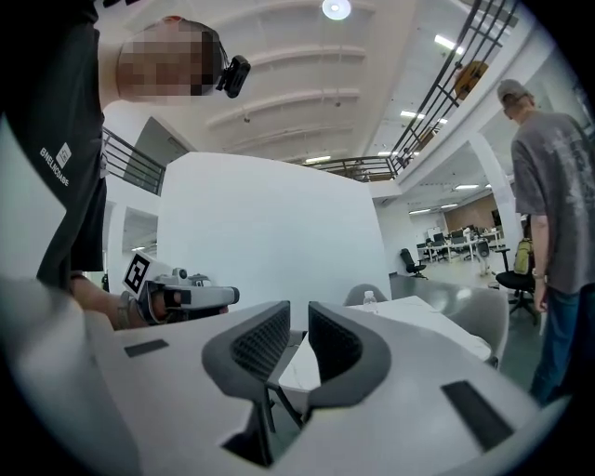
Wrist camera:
Prompt: Which is the more faraway one, the spot at pixel (365, 177) or the spot at pixel (406, 308)?
Response: spot at pixel (365, 177)

Prompt: Relative to the camera, is the spot at pixel (384, 308) nearer than the spot at pixel (175, 216)? Write 1 for yes and 0 for no.
Response: 1

Prompt: Let me know whether the spot at pixel (261, 123) is farther from the camera than 690 centimeters. Write 1 for yes and 0 for no.
Response: 0

Prompt: Compute the depth of the spot at pixel (214, 295) in camera coordinates. (in cm) Roughly is fine. Digits only.
Response: 16

Prompt: What distance separates the spot at pixel (261, 123) from the spot at pixel (214, 295) in cm? Roughly is fine. Digits only.
Response: 586

Prompt: Judging from the image, how far is the spot at pixel (175, 216) from the spot at pixel (259, 180) in cm? Roughly is fine. Digits only.
Response: 170

Prompt: What is the depth value of the spot at pixel (259, 180) in cm? Roughly is fine. Digits only.
Response: 192

Prompt: Checking: how far is the spot at pixel (365, 177) from the spot at pixel (384, 308) in cm? Roughly is fine. Digits only.
Response: 403

